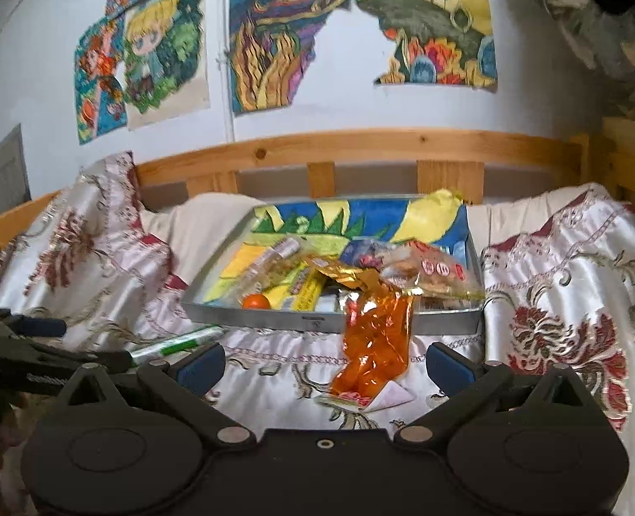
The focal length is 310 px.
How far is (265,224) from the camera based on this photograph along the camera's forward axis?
54.0 centimetres

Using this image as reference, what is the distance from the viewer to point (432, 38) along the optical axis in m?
0.438

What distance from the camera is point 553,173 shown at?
42.4 cm

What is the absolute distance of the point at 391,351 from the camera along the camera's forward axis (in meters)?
0.250

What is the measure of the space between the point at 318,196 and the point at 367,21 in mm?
359

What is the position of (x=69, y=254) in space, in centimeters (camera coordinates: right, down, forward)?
(-35.9, -0.9, 34.5)

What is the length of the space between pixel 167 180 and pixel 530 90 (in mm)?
758

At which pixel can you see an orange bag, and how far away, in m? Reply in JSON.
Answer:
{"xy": [374, 345], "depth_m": 0.256}

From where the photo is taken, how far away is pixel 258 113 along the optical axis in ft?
1.874

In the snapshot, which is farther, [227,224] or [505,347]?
[227,224]

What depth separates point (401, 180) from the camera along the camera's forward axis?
0.510m

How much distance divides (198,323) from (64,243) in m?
0.240

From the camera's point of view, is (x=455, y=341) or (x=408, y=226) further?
(x=408, y=226)

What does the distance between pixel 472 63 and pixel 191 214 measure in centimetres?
58.8

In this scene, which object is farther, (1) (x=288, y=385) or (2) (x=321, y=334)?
(2) (x=321, y=334)

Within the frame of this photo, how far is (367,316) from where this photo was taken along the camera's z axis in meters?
0.271

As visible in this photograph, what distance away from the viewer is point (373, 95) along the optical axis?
1.681ft

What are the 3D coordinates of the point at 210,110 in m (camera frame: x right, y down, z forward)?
(-0.229, -0.316, 0.585)
